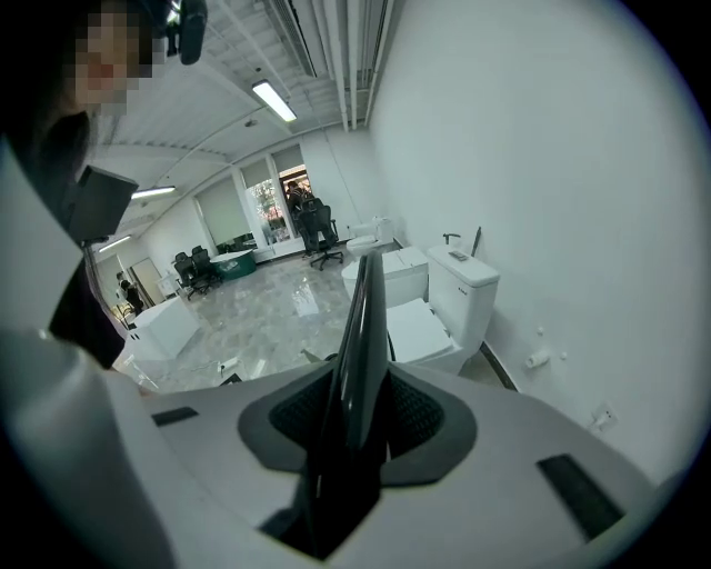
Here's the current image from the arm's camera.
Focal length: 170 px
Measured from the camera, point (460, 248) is 3.5 ft away.
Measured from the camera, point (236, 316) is 7.1 ft away.
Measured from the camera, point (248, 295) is 9.0 ft away.
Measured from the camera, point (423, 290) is 4.2 ft away.
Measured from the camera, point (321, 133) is 10.3 ft away.
